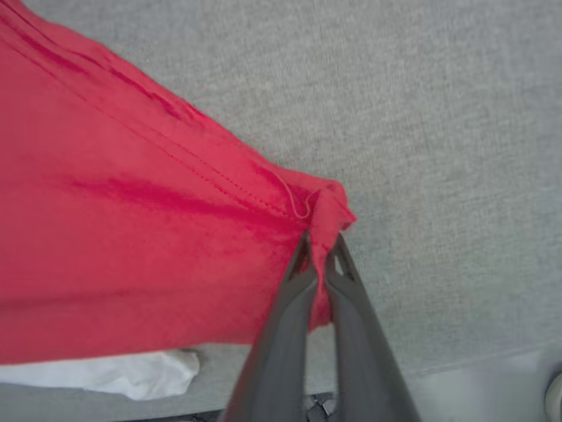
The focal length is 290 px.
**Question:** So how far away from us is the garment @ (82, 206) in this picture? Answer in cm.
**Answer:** 14.4 cm, roughly.

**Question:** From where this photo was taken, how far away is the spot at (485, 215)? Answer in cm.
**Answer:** The spot at (485, 215) sits about 12.2 cm away.

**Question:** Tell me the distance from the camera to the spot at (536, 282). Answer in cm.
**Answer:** Roughly 12.4 cm from the viewpoint.

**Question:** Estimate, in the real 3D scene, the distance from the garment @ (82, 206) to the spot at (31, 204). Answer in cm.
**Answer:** About 2.6 cm, straight-line.

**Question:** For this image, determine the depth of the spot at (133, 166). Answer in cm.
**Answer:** The camera is 13.5 cm from the spot at (133, 166).

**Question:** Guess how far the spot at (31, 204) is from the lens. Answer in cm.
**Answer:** Around 14.6 cm.

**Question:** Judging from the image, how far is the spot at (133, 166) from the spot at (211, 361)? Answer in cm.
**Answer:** Close to 10.6 cm.

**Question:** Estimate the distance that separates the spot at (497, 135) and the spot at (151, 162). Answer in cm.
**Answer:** roughly 15.5 cm

